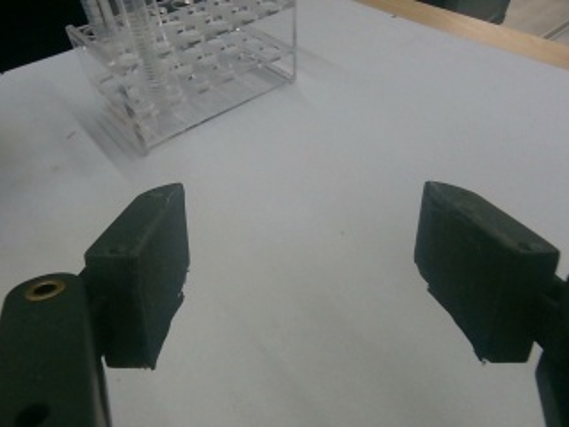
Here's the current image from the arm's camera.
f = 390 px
### Which is nearest the camera out of the point at (x=224, y=118) and the point at (x=461, y=353)?
The point at (x=461, y=353).

### Which is more close to camera, the point at (x=150, y=285) or the point at (x=235, y=216)?
The point at (x=150, y=285).

### I'm trying to figure out if the point at (x=361, y=394) or the point at (x=9, y=109) is closer to the camera. Which?
The point at (x=361, y=394).

### What distance separates the point at (x=335, y=121) from the camera? Roughly is fine. Spell it out.
Three hundred eleven millimetres.

